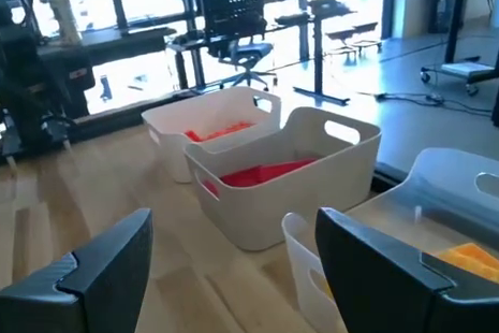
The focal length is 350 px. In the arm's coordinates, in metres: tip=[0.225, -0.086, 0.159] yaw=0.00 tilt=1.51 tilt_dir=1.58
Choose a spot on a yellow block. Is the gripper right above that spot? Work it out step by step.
Yellow block: pixel (471, 258)
Going straight down, the gripper lands: below the image
Offset right in the image ≈ 0.176 m
Offset up in the image ≈ 0.124 m
Image right, in the arm's axes = (cos(yaw), sin(yaw)) = (cos(0.00), sin(0.00)) = (1.000, 0.000)
Image up, in the arm's axes = (-sin(yaw), cos(yaw)) = (0.000, 1.000)
Move = offset right * image right + offset up * image up = 0.176 * (1.000, 0.000) + 0.124 * (0.000, 1.000) = (0.176, 0.124) m
Goal = tip + move = (0.225, -0.086) + (0.176, 0.124) = (0.401, 0.038) m
Length of the move = sqrt(0.176^2 + 0.124^2) = 0.215 m
Lined up (within 0.02 m)? 0.215 >= 0.02, so no
